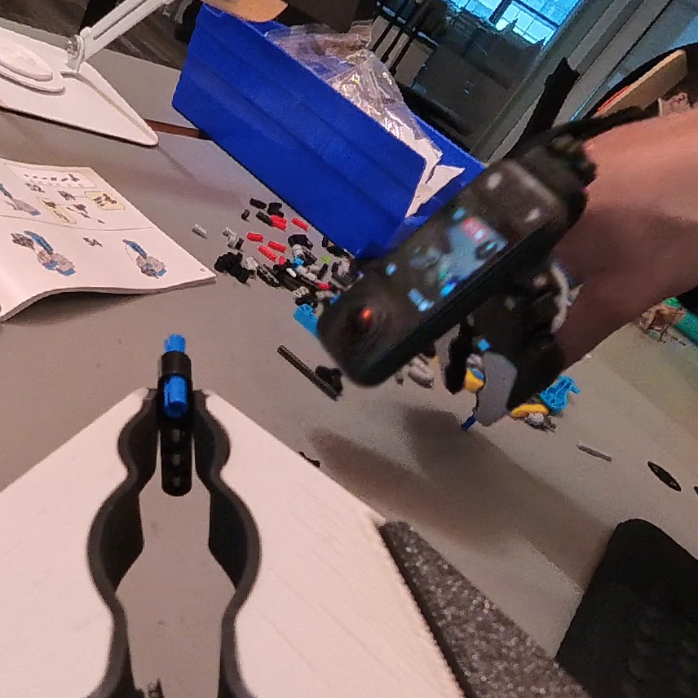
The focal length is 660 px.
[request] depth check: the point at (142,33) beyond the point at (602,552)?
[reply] Yes
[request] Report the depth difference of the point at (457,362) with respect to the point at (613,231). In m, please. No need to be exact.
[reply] 0.11 meters more distance.
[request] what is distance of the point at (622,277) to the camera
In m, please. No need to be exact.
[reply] Roughly 0.35 meters.
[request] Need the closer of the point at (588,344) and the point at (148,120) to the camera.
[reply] Pretty sure it's the point at (588,344).
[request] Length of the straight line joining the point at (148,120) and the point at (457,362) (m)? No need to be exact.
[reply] It's about 0.38 meters.
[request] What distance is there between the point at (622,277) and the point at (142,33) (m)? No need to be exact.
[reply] Close to 4.09 meters.
